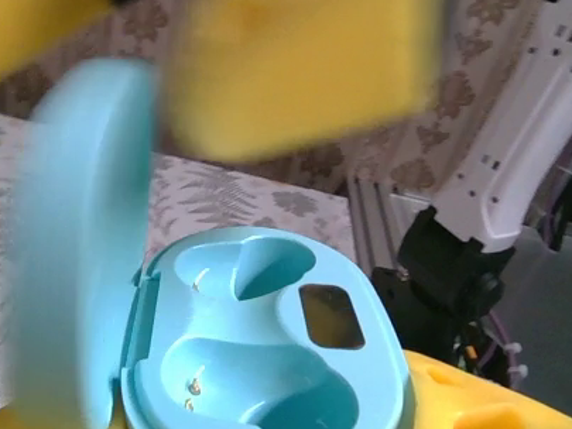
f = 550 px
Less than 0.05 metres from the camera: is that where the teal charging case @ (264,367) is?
Nope

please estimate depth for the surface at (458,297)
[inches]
18.4 inches

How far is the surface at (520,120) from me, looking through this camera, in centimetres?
40.9 centimetres

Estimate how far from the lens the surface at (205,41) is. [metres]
0.068 metres

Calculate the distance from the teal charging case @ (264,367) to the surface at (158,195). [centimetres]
60.5 centimetres

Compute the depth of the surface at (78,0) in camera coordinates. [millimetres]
128 millimetres

